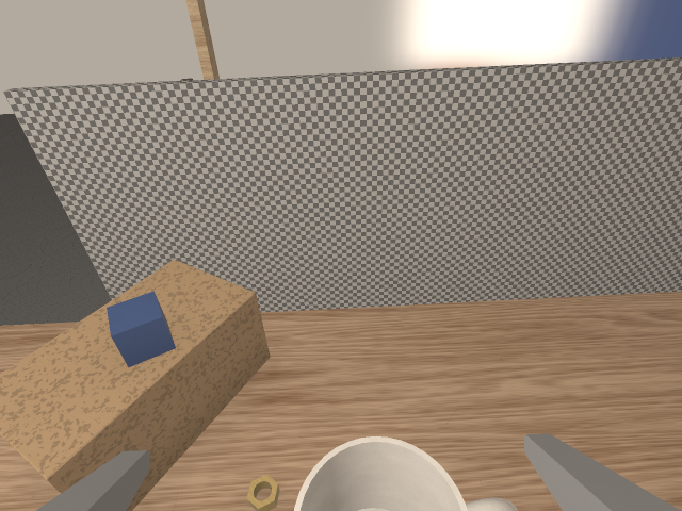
Point (411,258) and the cube at (140,329): which one is nearer to the camera? cube at (140,329)
Is it point (403,94) or the box at (141,402) that's farther from the camera? point (403,94)
Find the distance between the nut at (260,485) and the camera. Report lengths in inches. Leave out the unit. 10.8
Which is closer to the camera if you compare point (1,235) and point (649,172)? point (649,172)
Depth reading at point (74,491)? Report lengths in inches. Leave out the unit. 3.4
If I'm looking through this camera, how far away is point (196,290)? Report lengths in inches. Leave out the unit. 12.9
Tell me if point (35,503) is beyond 4.9 inches from the camera. Return a boolean. true
The box at (141,402) is how far from point (1,235)? Report lengths in inches. Leave out the unit. 105.0
